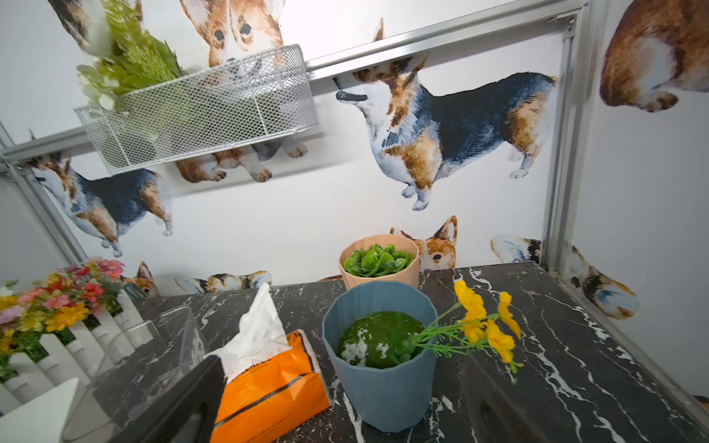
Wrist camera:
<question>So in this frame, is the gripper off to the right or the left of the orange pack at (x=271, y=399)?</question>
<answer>right</answer>
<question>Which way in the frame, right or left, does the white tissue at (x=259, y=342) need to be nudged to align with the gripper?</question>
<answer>right</answer>
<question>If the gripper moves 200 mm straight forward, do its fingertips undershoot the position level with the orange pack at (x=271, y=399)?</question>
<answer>no</answer>
